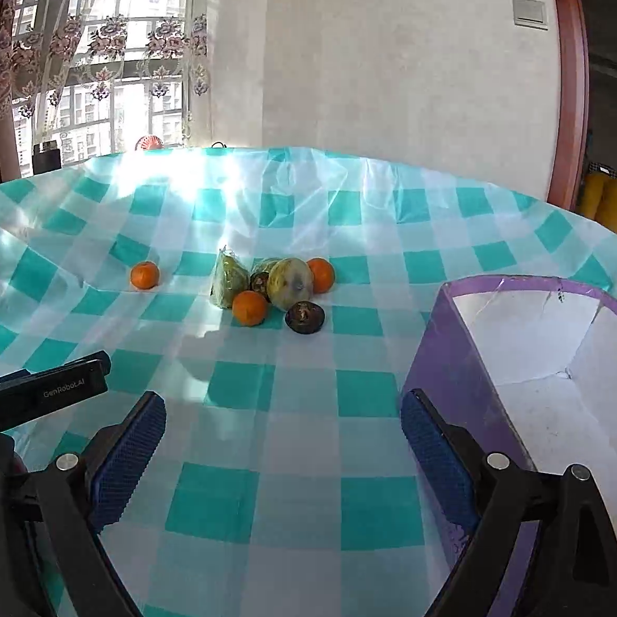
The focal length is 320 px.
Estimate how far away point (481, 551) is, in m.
0.040
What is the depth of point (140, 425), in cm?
8.8
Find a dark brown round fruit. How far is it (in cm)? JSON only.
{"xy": [304, 317], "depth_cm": 33.6}
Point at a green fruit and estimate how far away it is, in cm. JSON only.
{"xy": [289, 281], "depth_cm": 35.2}
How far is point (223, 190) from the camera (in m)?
0.490
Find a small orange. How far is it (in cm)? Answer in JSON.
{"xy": [249, 305], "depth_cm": 33.5}
